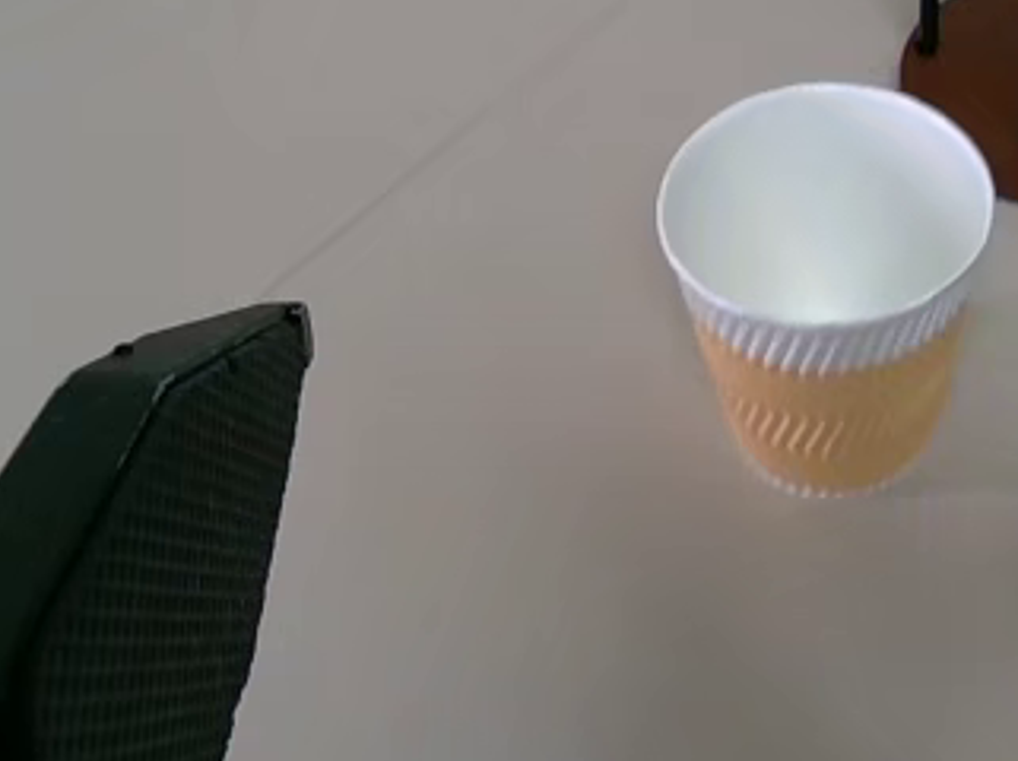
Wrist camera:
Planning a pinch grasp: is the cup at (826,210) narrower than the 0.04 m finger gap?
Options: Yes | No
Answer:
No
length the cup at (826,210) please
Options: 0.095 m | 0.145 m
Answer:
0.095 m
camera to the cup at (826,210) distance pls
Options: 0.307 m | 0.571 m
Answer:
0.307 m
